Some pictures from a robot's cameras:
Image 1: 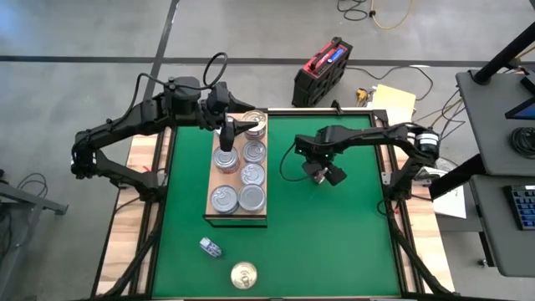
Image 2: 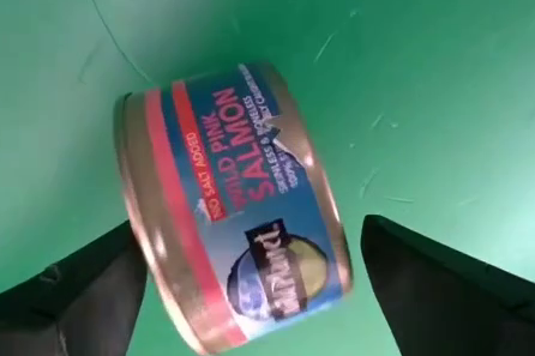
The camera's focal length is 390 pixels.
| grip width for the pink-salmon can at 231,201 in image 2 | 4.6 cm. |
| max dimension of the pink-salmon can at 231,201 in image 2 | 6.6 cm. |
